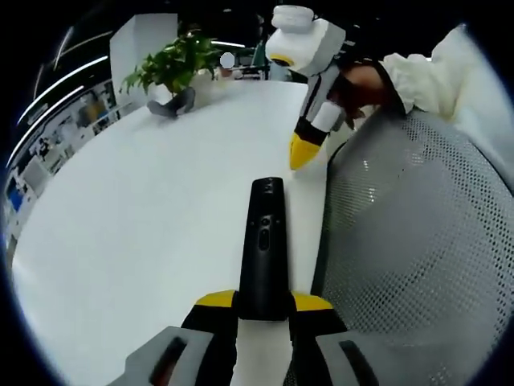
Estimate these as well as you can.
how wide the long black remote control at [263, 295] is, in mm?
35 millimeters

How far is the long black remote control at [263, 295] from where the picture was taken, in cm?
10.0 centimeters

